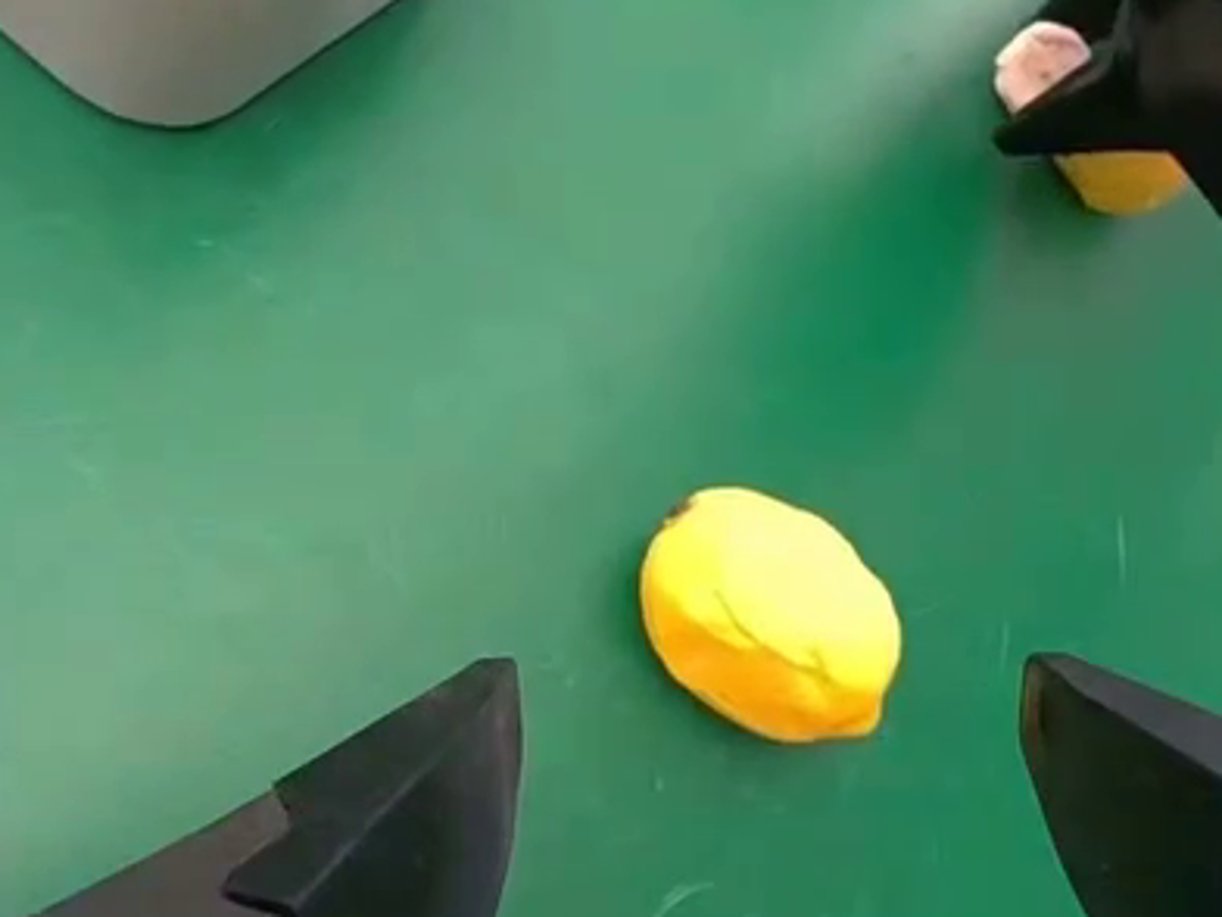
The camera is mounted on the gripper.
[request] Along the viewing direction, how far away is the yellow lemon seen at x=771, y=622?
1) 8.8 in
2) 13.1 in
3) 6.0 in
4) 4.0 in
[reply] 1
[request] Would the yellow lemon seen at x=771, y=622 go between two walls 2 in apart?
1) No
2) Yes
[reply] 1
